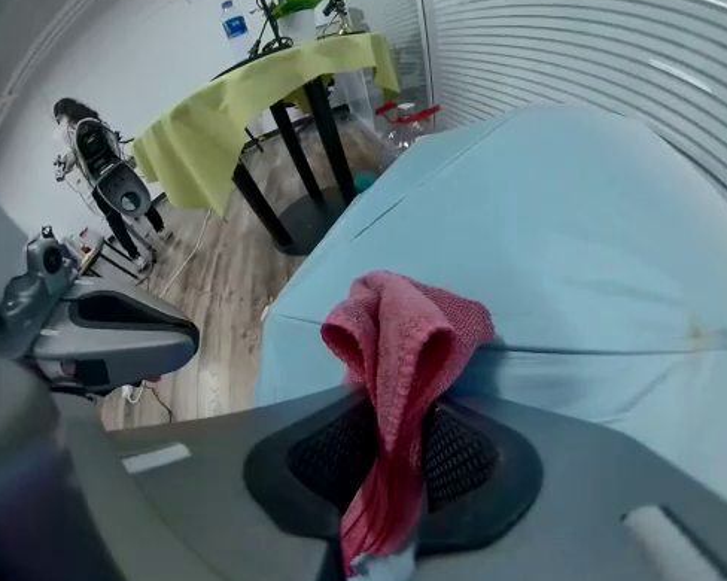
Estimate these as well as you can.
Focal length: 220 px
How long would a straight line from the umbrella near <592, 242> to the cloth near <402, 358> be?
approx. 11.5 centimetres
Please estimate how far the point at <480, 398> lies from the point at <365, 110>.
approx. 230.6 centimetres
The cloth near <402, 358> and the point at <568, 103>: which is further from the camera?
the point at <568, 103>
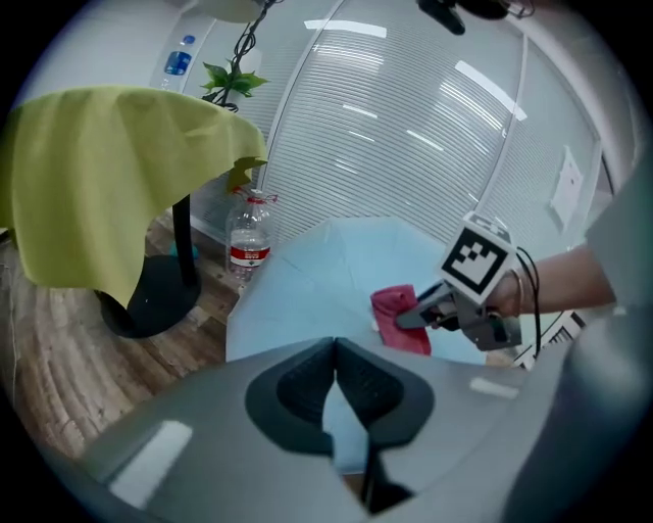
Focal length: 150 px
How long would a straight line from the point at <329, 173> to the cloth near <391, 301> be?
approx. 71.5 centimetres
Please estimate how far the point at <438, 245> lies from the point at <402, 310>.
approx. 36.4 centimetres
The point at <202, 151> and the point at <329, 173>: which is further from the camera?
the point at <329, 173>
